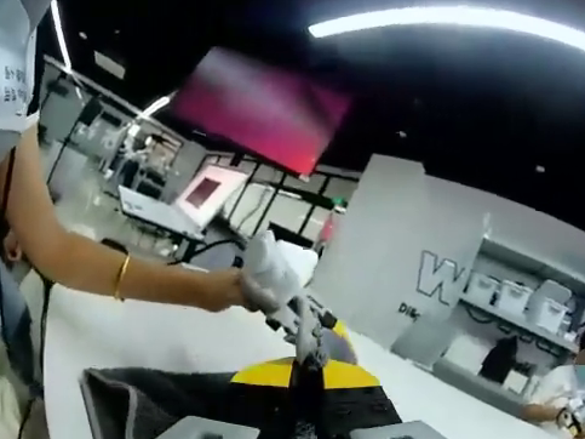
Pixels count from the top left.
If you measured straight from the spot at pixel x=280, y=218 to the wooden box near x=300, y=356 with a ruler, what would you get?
This photo doesn't show any wooden box.
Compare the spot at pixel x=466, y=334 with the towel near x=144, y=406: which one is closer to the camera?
the towel near x=144, y=406
